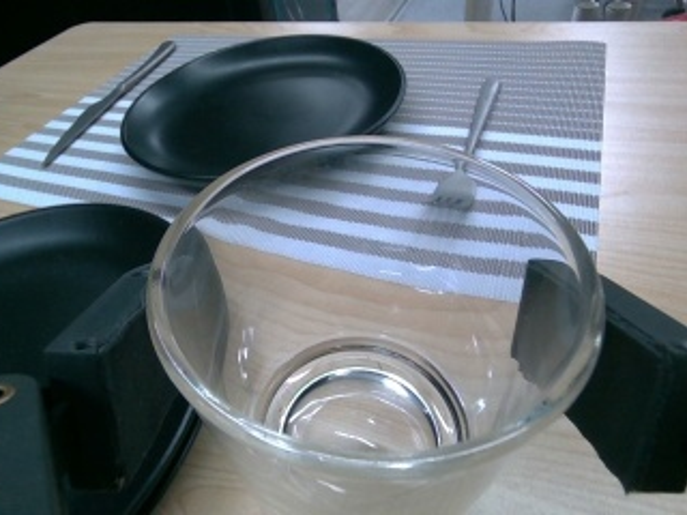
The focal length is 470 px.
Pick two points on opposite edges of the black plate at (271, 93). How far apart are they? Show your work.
Real size ≈ 20.9 cm
Opposite edges: (122, 141), (396, 62)
Apparent size = sqrt((396 - 122)^2 + (141 - 62)^2) = 285 px
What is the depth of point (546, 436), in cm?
17.5
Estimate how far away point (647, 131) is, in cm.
29.6
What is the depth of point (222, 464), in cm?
18.6
